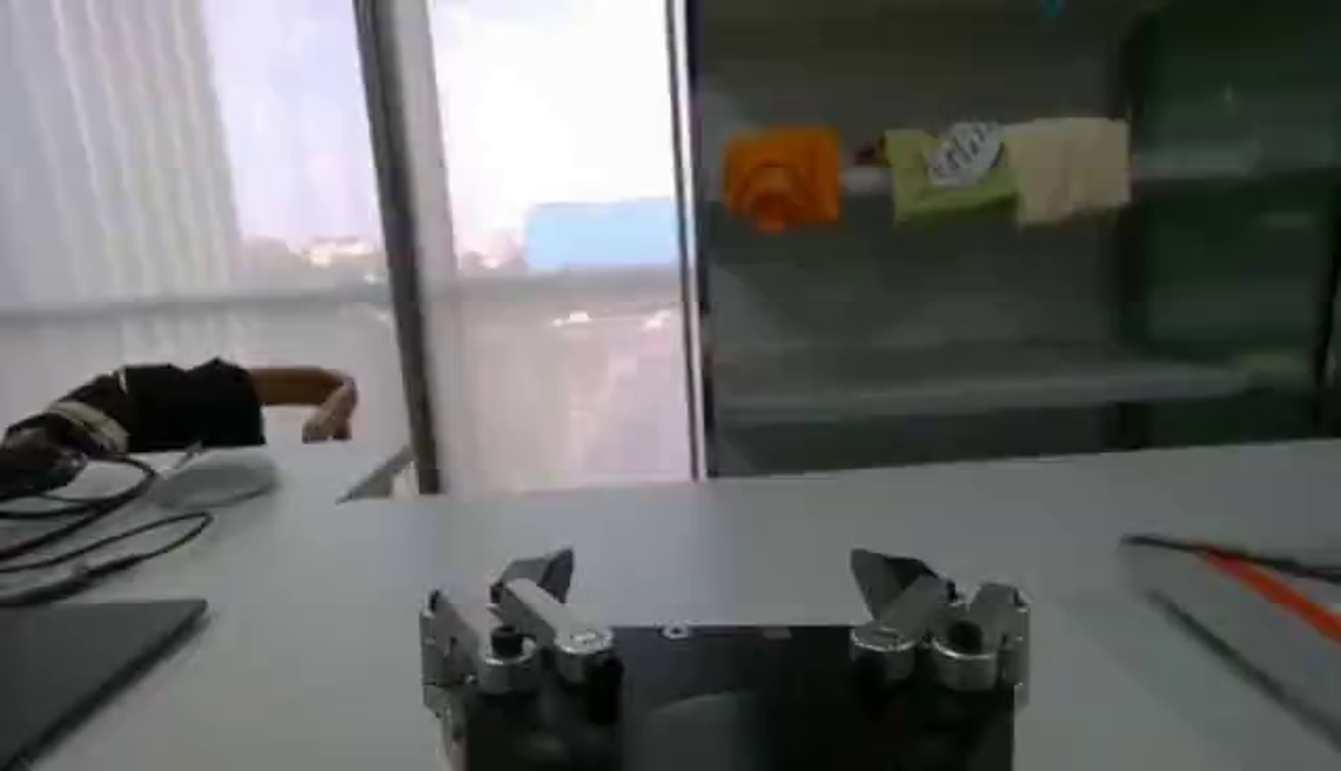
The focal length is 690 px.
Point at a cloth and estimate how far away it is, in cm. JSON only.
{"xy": [784, 162], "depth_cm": 106.1}
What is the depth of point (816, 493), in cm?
55.8
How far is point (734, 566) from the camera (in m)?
0.444
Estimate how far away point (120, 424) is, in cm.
138.9
